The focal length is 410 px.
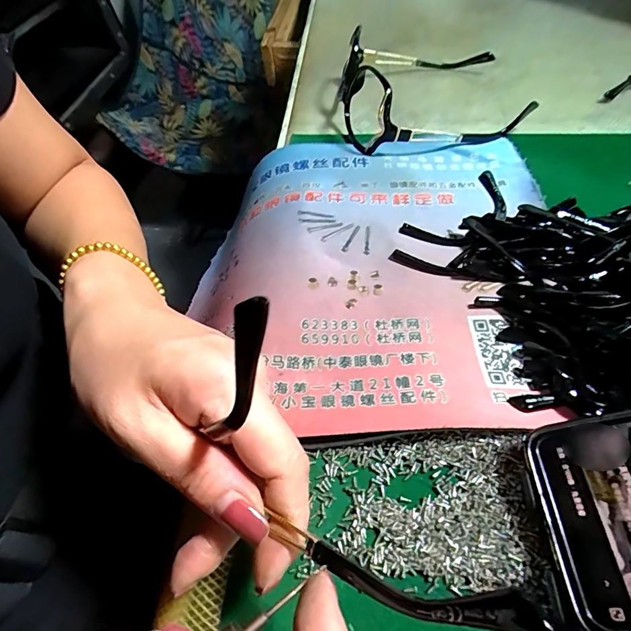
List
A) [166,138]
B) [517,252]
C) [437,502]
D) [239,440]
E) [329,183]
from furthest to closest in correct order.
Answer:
[166,138] → [329,183] → [517,252] → [437,502] → [239,440]

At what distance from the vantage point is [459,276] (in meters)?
0.263

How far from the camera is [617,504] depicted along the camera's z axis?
6.20 inches

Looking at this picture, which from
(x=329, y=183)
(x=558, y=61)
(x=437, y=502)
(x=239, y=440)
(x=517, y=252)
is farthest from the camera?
(x=558, y=61)

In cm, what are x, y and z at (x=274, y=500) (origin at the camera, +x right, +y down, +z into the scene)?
(-1.5, 6.8, 15.0)

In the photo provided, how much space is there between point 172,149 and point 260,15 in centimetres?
44.5

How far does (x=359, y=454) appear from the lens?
0.677ft

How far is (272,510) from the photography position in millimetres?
152

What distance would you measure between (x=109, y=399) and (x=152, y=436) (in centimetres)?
2.1

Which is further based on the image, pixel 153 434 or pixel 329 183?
pixel 329 183

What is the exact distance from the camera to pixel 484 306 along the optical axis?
24.8 cm

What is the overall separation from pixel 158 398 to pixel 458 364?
0.513 feet

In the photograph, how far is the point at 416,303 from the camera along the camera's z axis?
25.6 centimetres

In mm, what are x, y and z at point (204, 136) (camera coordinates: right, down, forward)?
(-300, -484, 1108)

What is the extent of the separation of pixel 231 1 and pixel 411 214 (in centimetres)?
117.6

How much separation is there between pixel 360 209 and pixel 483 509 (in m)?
0.204

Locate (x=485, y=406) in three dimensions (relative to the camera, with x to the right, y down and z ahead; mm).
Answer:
(86, 46, 208)

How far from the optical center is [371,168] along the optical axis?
320mm

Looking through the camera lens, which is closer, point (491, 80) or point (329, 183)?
point (329, 183)

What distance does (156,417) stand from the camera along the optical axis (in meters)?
0.155

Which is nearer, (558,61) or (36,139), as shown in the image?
(36,139)

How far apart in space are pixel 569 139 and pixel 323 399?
0.296 m

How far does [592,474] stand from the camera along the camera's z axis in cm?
16.6
